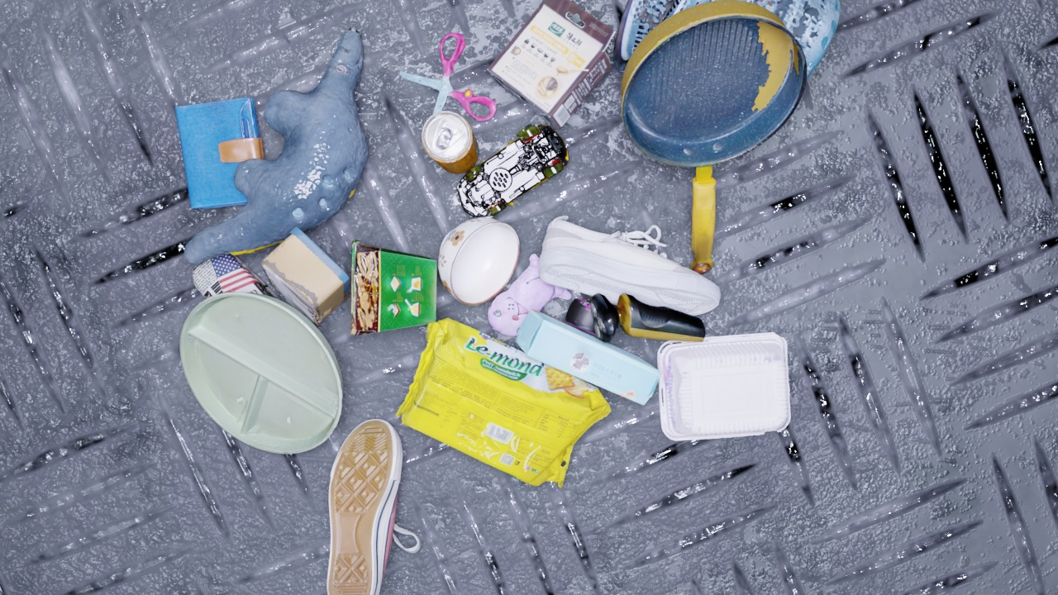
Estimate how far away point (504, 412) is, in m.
0.922
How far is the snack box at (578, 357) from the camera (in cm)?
95.7
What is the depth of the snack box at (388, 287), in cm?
95.3
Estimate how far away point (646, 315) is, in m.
0.920
